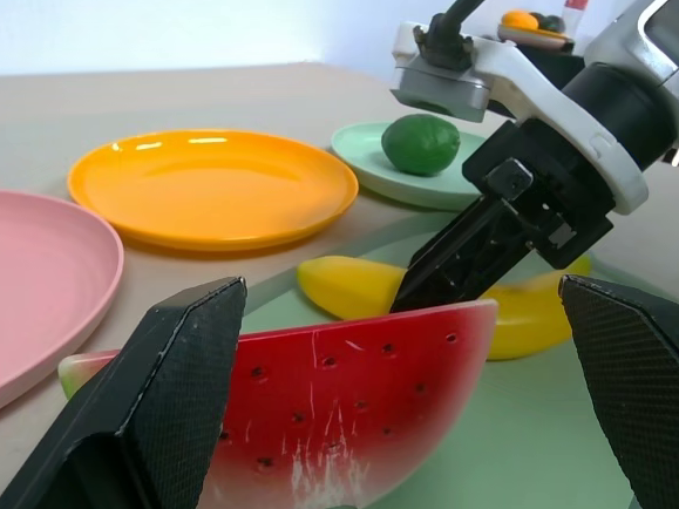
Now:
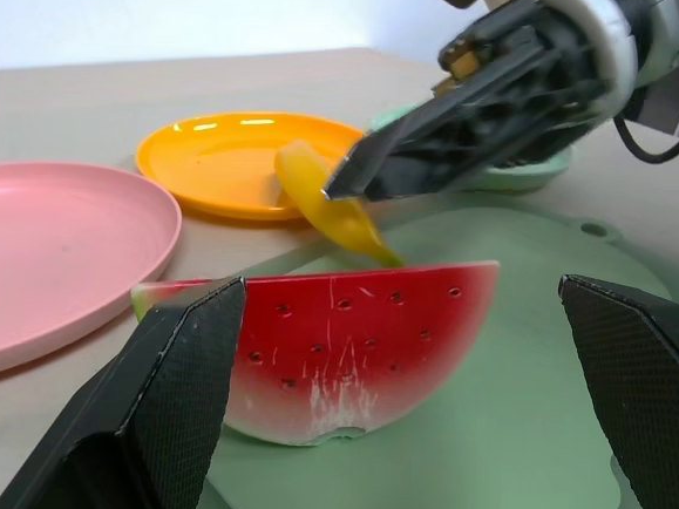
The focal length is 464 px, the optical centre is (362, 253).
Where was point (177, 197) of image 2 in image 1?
[117, 227]
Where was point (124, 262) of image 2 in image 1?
[54, 308]
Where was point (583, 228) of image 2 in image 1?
hidden
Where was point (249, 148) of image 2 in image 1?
[198, 169]
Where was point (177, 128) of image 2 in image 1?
[117, 147]
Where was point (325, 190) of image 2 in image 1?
moved
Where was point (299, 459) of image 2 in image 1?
out of view
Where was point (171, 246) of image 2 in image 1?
[112, 288]
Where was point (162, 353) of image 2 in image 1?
on the gripper
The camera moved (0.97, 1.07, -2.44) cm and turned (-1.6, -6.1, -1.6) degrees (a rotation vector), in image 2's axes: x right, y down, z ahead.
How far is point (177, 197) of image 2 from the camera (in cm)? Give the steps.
In image 1: (117, 227)
Lens distortion: small
Without the rotation = (117, 227) rotated by (1.6, 6.1, 1.6) degrees = (178, 210)
Shift in y = 210 - 197 = 13 px
Pixels from centre = 210 - 253 = -43 px
Depth = (focal length * move down - pixels from centre * move ahead) / shift = (464 * 1.07 - (-43) * (-2.44)) / 13 = (496.48 - 104.92) / 13 = 391.56 / 13 = 30.1 cm
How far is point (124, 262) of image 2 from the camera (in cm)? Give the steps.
In image 1: (54, 308)
Lens distortion: small
Without the rotation = (54, 308) rotated by (1.6, 6.1, 1.6) degrees = (120, 285)
Shift in y = 285 - 262 = 23 px
Pixels from centre = 285 - 253 = 32 px
Depth = (focal length * move down - pixels from centre * move ahead) / shift = (464 * 1.07 - 32 * (-2.44)) / 23 = (496.48 - (-78.08)) / 23 = 574.56 / 23 = 25.0 cm
